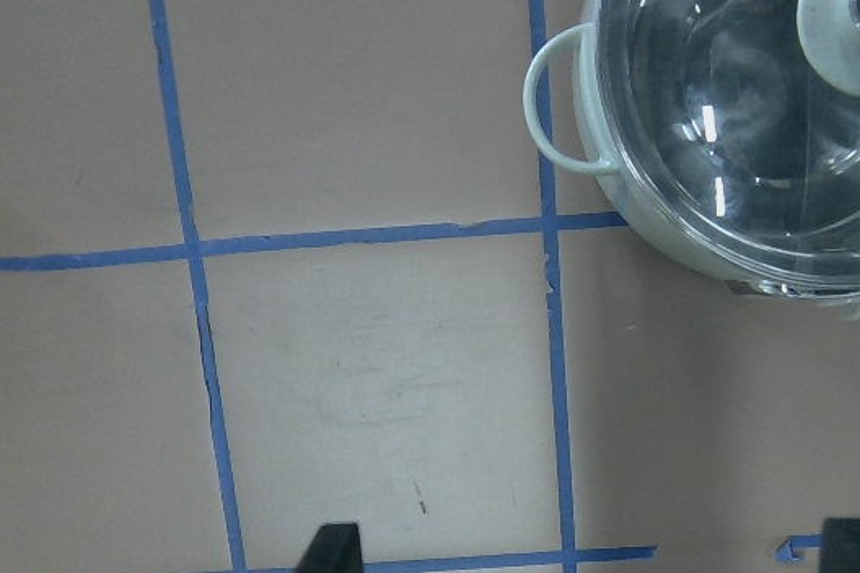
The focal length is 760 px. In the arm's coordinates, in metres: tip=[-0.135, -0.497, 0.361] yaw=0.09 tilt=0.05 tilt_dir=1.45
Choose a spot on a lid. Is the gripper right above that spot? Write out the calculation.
Lid: at (838, 134)
Going straight down, the gripper lands at: (559, 328)
Error right in the picture: about 0.159 m
Error up in the picture: about 0.115 m
Picture right, in the arm's axes = (cos(yaw), sin(yaw)) = (cos(0.09), sin(0.09)) = (0.996, 0.090)
Picture up, in the arm's axes = (-sin(yaw), cos(yaw)) = (-0.090, 0.996)
Move = error right * picture right + error up * picture up = 0.159 * (0.996, 0.090) + 0.115 * (-0.090, 0.996) = (0.148, 0.129) m
New position = tip + move = (-0.135, -0.497) + (0.148, 0.129) = (0.013, -0.368) m
Length of the move = sqrt(0.148^2 + 0.129^2) = 0.196 m
Lined up (within 0.02 m)? 0.196 >= 0.02, so no
